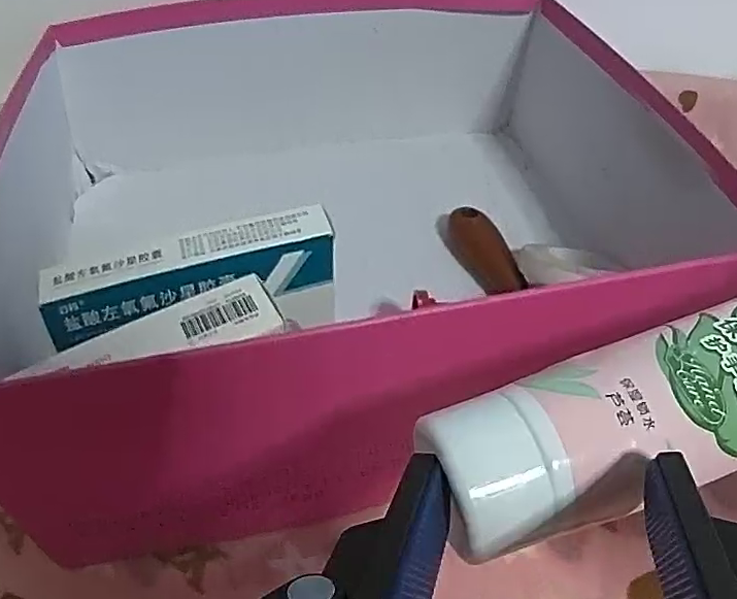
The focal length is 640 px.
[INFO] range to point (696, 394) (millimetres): 127
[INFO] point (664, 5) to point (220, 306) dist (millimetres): 368
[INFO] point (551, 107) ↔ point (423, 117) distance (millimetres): 82
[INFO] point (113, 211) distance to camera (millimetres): 345
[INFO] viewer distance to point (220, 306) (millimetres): 214
